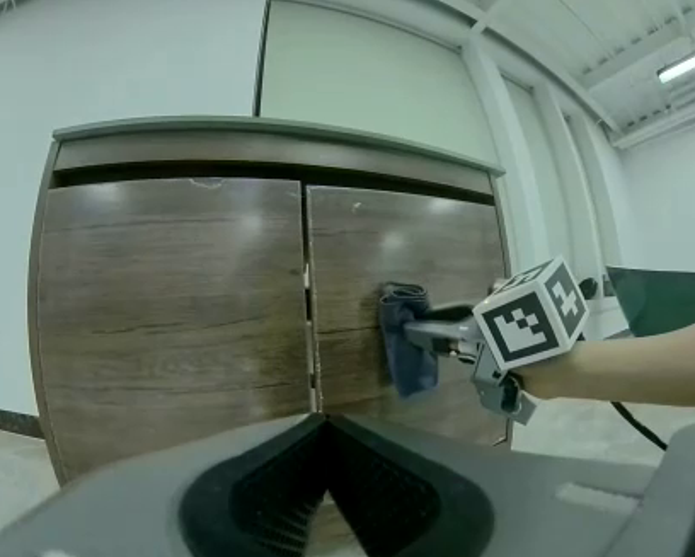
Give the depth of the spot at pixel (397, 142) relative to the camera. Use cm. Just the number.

38.4

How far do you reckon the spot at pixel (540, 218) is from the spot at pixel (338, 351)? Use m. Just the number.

1.724

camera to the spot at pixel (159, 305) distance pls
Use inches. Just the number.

9.9

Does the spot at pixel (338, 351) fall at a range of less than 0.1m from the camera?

No

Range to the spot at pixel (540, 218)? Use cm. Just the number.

142.8

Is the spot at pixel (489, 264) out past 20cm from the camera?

Yes

